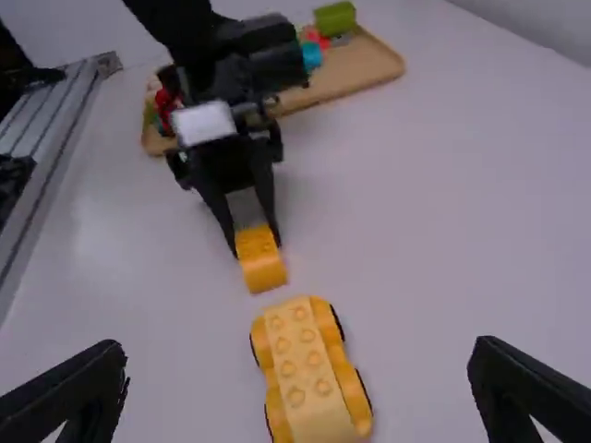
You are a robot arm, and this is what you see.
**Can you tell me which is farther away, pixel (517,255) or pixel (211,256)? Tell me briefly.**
Pixel (211,256) is more distant.

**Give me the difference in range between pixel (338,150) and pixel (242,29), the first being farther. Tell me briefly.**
I'd say 7.7 cm.

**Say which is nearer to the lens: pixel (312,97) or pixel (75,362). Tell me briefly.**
Looks like pixel (75,362).

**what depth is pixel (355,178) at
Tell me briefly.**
About 36.8 cm.

